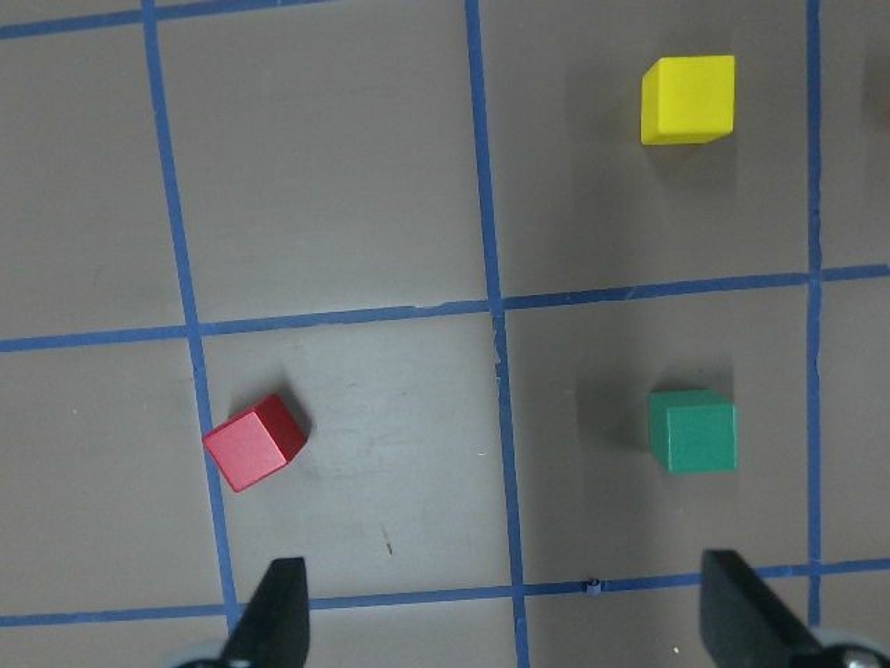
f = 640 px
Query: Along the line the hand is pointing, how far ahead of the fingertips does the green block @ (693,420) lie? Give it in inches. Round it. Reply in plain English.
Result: The approach depth from the fingertips to the green block @ (693,420) is about 12 inches.
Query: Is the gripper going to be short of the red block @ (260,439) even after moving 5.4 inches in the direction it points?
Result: yes
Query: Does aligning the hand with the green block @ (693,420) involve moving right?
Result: yes
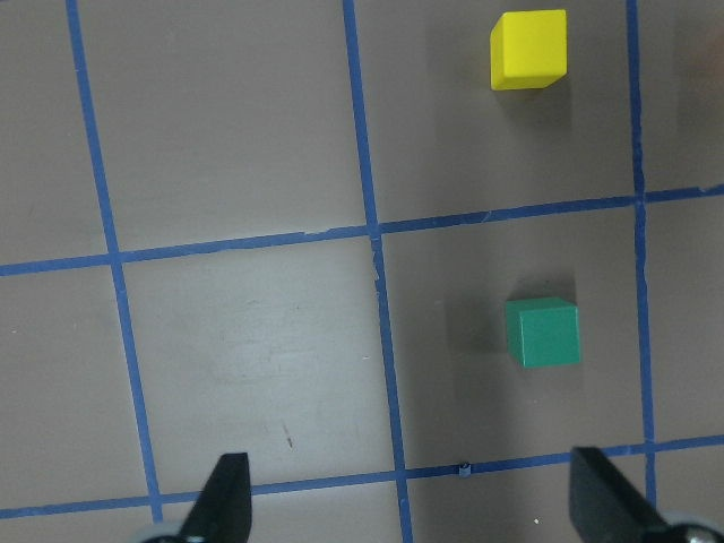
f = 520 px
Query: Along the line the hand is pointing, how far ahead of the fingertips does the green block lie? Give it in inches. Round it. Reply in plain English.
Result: The approach depth from the fingertips to the green block is about 11 inches.
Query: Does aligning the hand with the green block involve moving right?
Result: yes
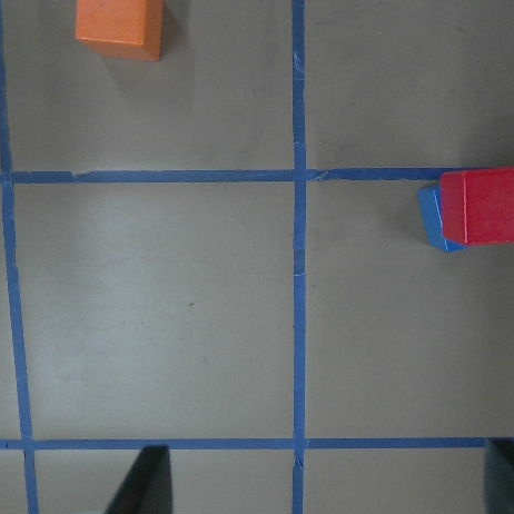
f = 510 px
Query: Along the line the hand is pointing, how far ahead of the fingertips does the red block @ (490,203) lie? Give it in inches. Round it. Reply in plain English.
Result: The approach depth from the fingertips to the red block @ (490,203) is about 7 inches.
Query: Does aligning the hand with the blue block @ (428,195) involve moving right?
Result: yes
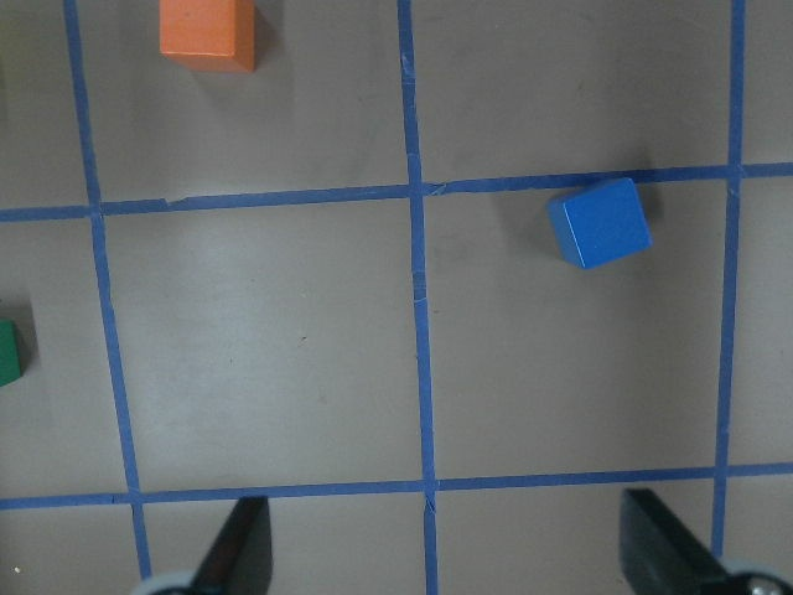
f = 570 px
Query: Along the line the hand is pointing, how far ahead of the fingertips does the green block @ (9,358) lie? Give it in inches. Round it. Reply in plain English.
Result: The approach depth from the fingertips to the green block @ (9,358) is about 11 inches.
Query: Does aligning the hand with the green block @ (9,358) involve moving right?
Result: no
